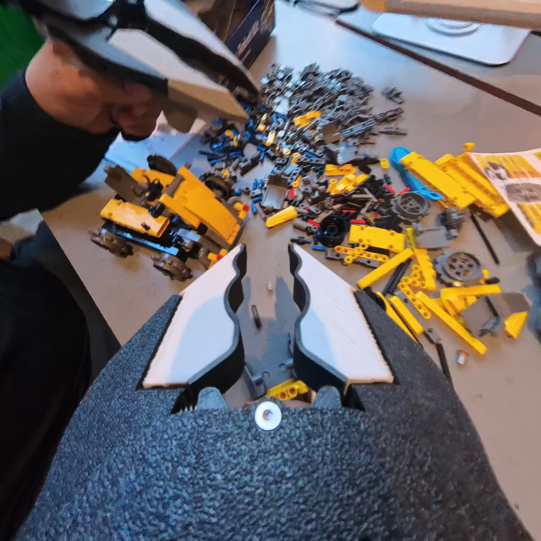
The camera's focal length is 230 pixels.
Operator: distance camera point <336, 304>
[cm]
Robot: 8.9cm.
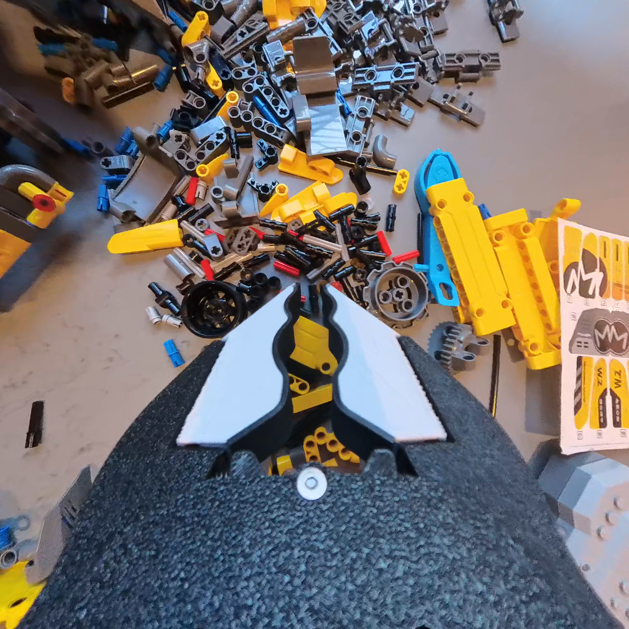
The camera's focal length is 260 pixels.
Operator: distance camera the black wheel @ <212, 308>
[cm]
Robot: 14.6cm.
